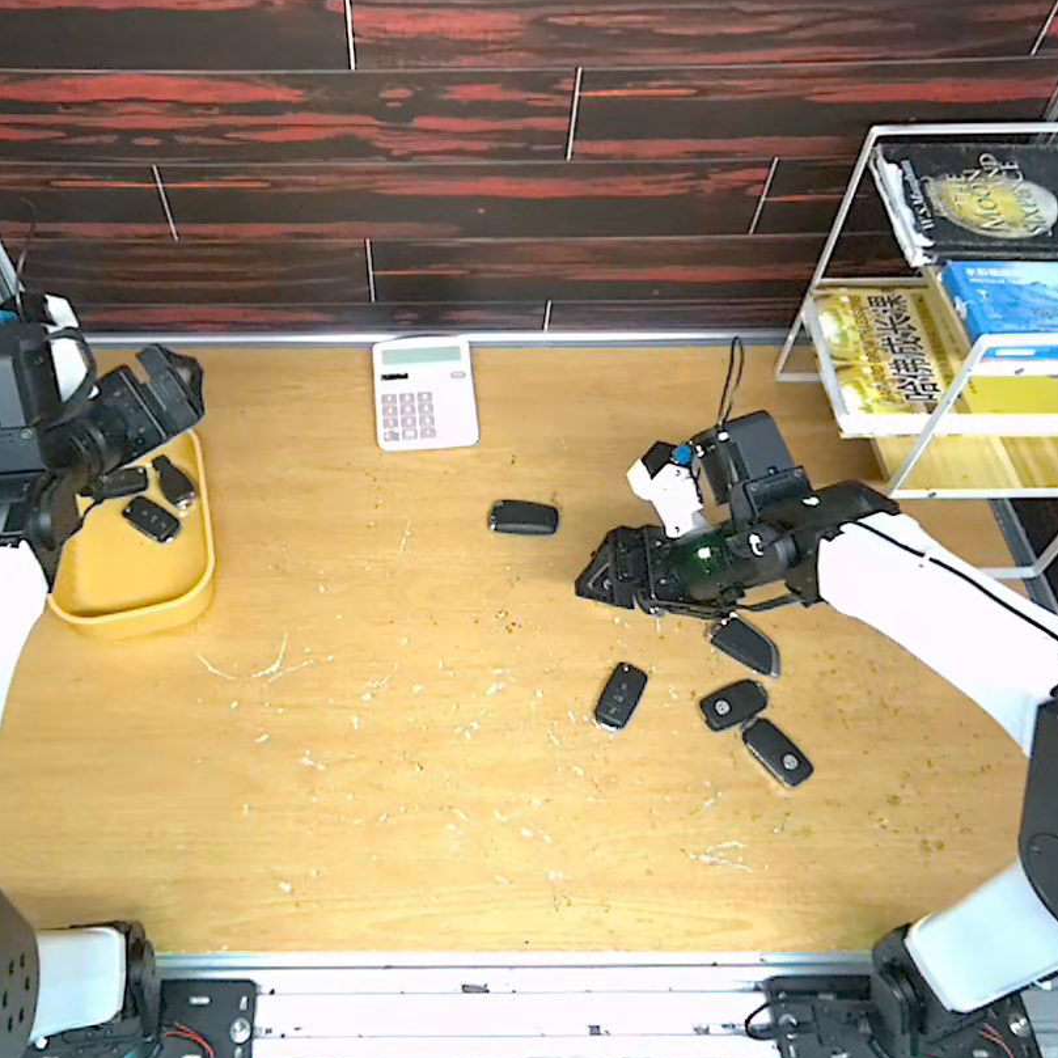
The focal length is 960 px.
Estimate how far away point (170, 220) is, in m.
1.115
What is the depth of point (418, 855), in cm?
84.2
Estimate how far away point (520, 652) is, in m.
0.967
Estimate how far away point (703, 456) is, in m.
0.744
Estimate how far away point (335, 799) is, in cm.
87.5
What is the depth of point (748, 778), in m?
0.885
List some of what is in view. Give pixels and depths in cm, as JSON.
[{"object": "black flip car key", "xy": [142, 516], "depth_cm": 104.4}, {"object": "black car key", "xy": [724, 707], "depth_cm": 91.1}, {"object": "black car key", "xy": [792, 767], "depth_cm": 87.7}, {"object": "yellow book", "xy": [898, 351], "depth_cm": 95.8}, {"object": "white calculator", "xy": [423, 386], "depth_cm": 116.1}, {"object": "white metal shelf rack", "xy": [998, 314], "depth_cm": 76.6}]
